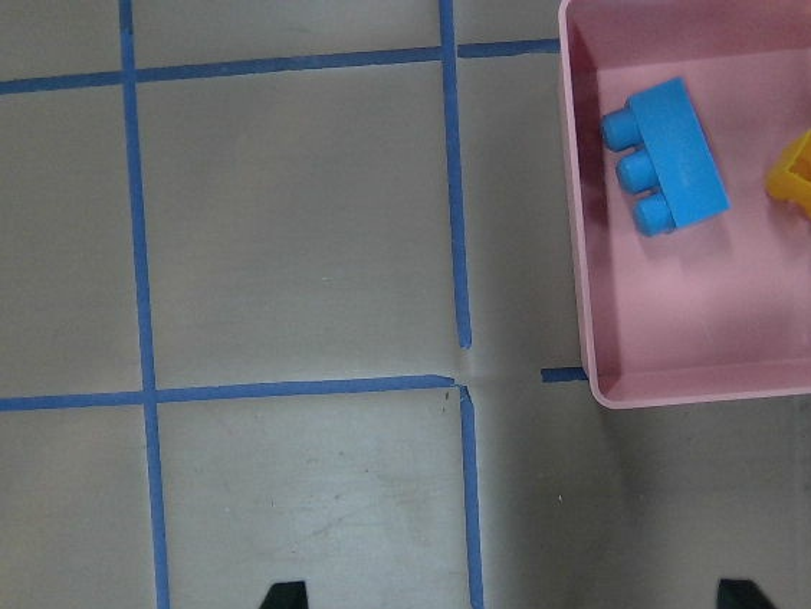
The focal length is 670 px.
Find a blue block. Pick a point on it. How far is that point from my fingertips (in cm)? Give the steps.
Where the fingertips would meet: at (515, 587), depth ≈ 16.0 cm
Blue block: at (672, 166), depth ≈ 44.7 cm
Ahead = object depth - fingertip depth = 44.7 - 16.0 = 28.7 cm
Right of the fingertips ≈ 12.7 cm
Down from the fingertips ≈ -17.9 cm
Total distance = sqrt(ahead^2 + right^2 + down^2) = sqrt(28.7^2 + 12.7^2 + (-17.9)^2) = 36.1 cm
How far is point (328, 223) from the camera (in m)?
0.496
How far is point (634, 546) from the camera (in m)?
0.493
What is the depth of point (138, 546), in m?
0.510
